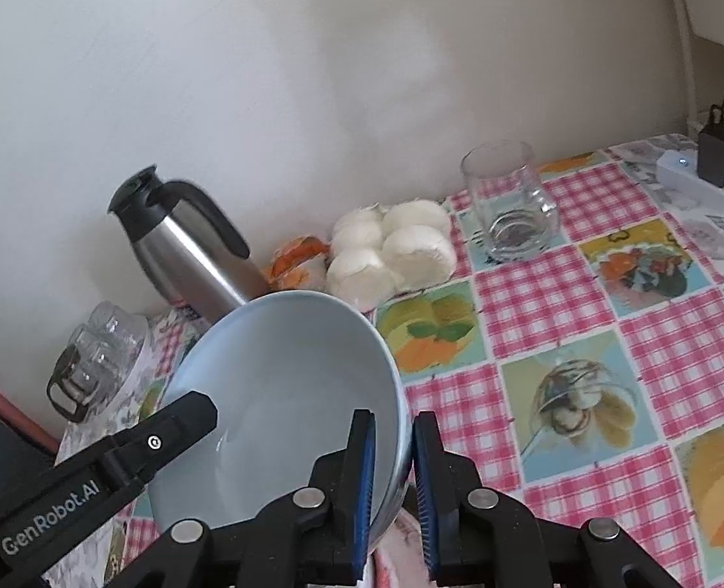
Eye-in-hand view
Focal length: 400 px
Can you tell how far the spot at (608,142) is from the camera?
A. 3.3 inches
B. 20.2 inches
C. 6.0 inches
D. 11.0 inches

B

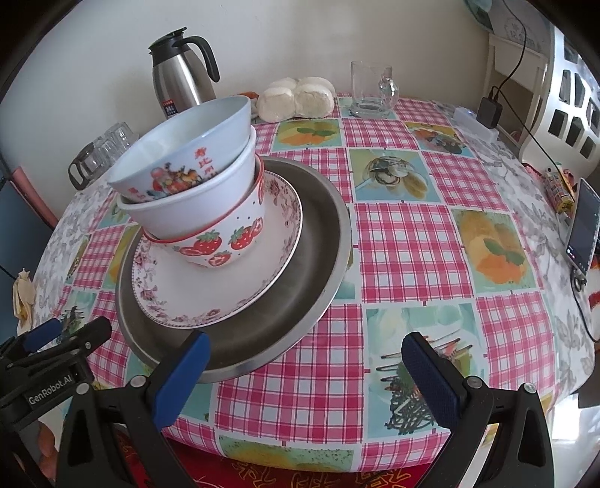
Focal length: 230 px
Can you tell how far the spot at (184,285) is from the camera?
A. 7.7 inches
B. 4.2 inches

A

